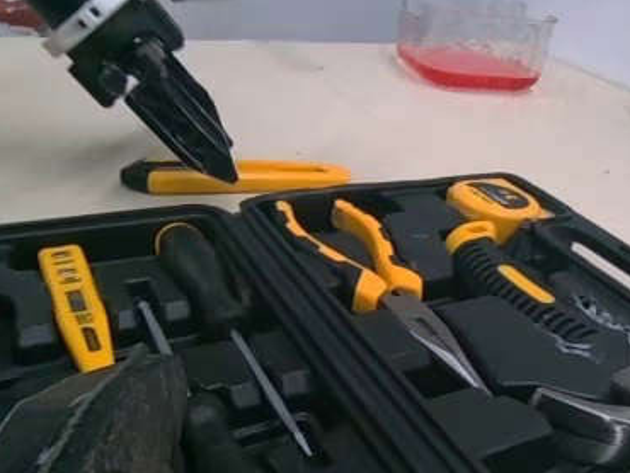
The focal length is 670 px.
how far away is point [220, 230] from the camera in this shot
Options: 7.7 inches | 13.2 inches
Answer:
13.2 inches
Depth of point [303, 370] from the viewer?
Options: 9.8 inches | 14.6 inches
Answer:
9.8 inches
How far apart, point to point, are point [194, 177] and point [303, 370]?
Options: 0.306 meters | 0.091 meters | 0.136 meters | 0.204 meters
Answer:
0.204 meters
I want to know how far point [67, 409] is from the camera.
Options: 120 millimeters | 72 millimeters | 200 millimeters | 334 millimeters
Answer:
72 millimeters
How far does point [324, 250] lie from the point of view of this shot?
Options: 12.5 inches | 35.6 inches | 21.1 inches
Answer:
12.5 inches
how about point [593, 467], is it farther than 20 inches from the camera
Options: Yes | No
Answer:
No
